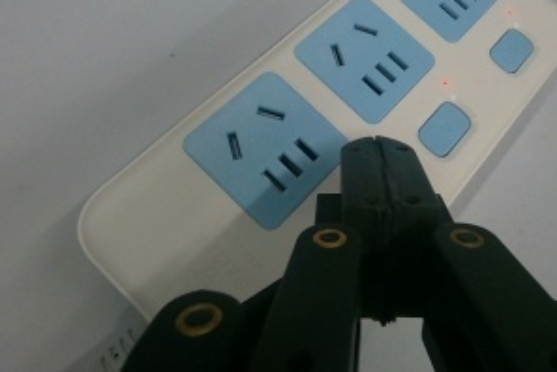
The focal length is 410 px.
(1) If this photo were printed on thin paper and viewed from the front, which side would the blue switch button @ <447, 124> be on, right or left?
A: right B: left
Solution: A
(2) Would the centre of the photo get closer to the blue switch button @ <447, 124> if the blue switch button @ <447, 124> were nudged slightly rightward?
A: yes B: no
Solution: B
